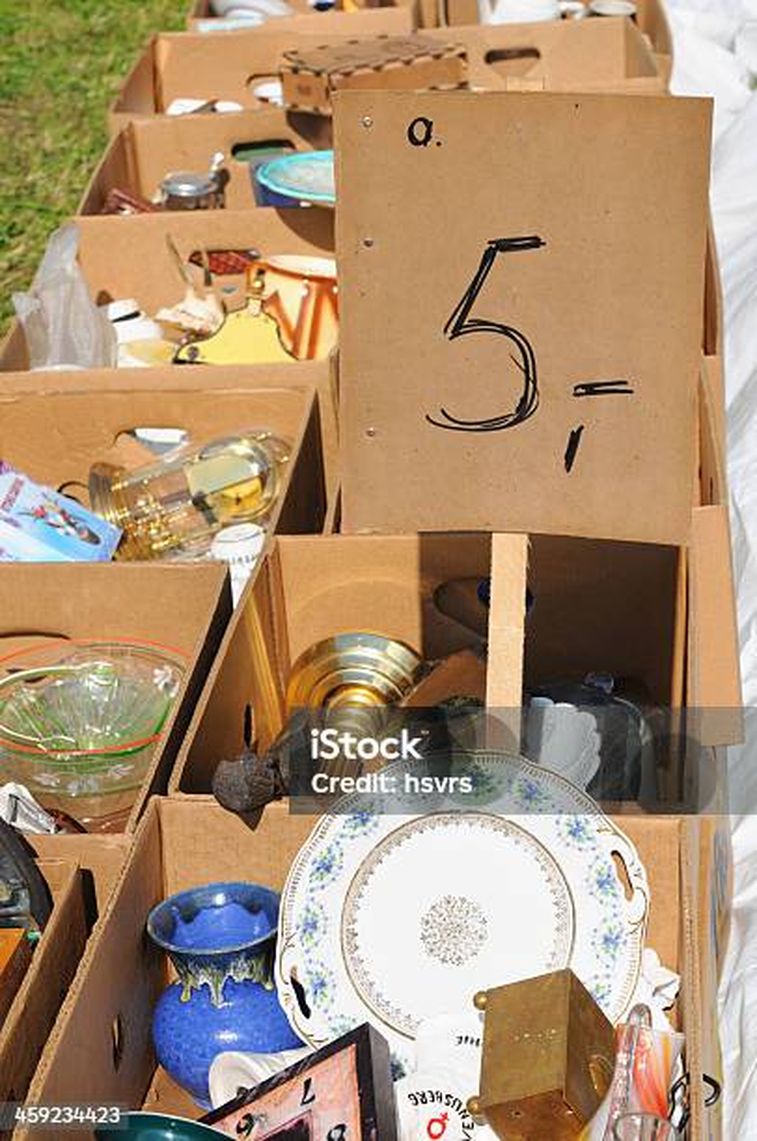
Q1. How far from the camera would you say the floral decorated plate at <455, 903> is (meters)? A rough figure will do. Format: JSON
A1. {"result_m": 1.8}

Q2. Depth of the clear glass vessel at <191, 494> from the viewer (meters)? A rough figure will do. Format: JSON
A2. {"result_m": 2.4}

Q3. How far does the camera sit from the cardboard box at <265, 858> (meters)? A rough figure will do. Format: JSON
A3. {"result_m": 1.8}

